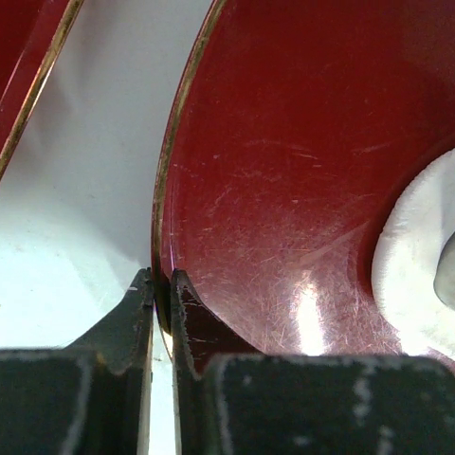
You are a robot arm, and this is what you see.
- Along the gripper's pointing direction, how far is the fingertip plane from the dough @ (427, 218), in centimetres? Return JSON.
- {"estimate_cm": 2.5}
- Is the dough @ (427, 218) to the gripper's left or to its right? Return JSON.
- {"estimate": "right"}
